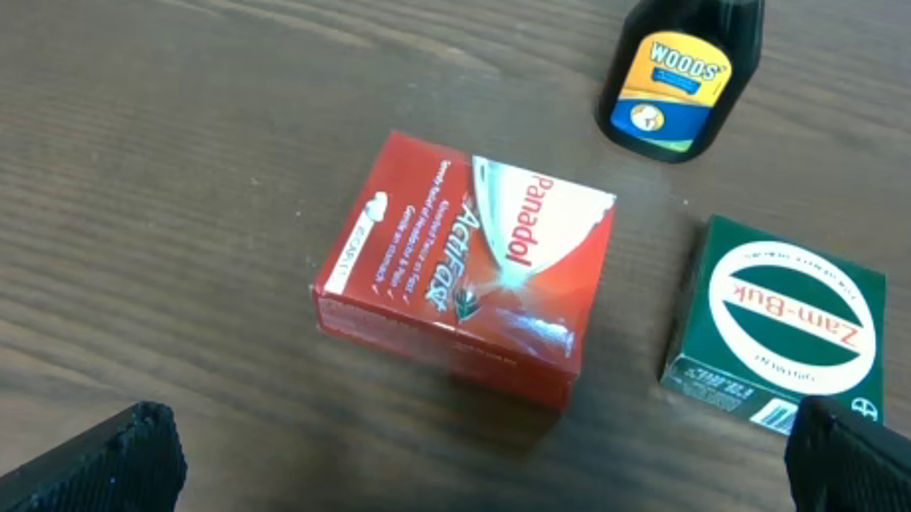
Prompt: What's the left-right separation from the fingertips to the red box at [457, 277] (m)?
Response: left: 0.003m

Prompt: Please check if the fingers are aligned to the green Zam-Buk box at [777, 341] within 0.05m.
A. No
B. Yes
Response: A

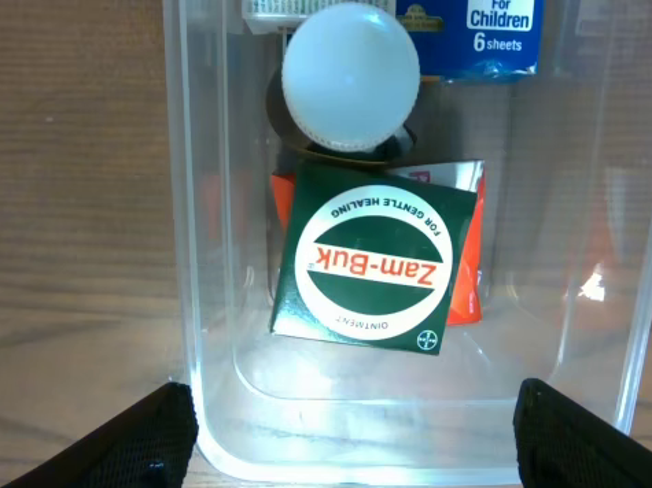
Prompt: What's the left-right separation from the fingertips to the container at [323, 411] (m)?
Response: left: 0.011m

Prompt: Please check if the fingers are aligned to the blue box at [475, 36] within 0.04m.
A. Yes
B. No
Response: B

